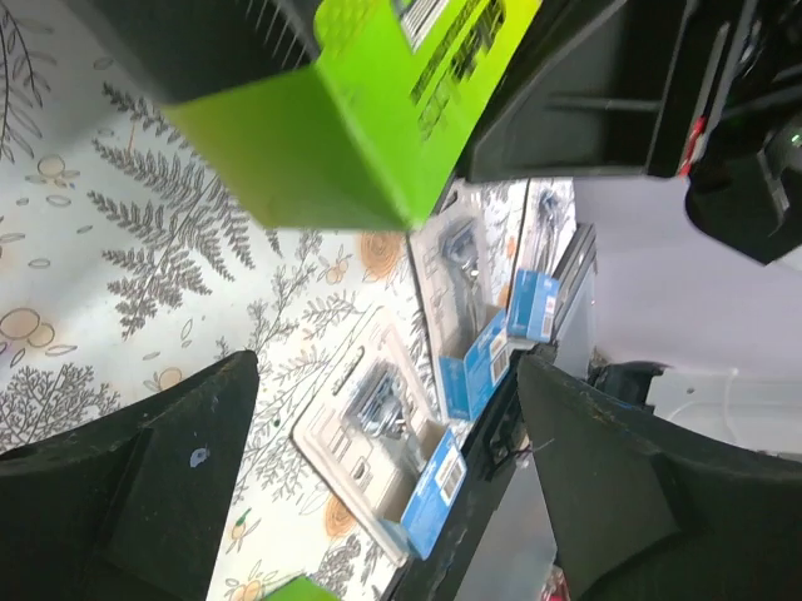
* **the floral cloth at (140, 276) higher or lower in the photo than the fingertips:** higher
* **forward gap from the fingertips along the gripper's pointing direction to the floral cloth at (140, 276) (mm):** 46
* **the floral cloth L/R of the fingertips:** left
